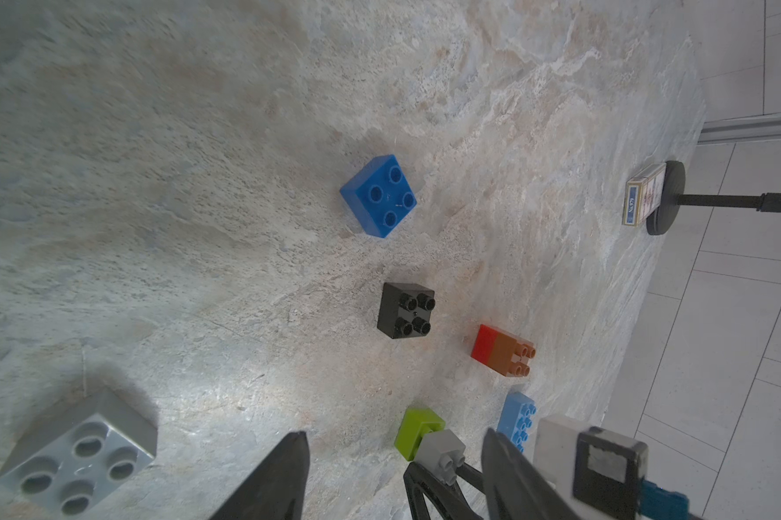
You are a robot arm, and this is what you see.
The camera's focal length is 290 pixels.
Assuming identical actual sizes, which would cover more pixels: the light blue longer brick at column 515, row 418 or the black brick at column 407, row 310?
the black brick

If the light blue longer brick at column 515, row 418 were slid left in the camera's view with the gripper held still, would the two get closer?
yes

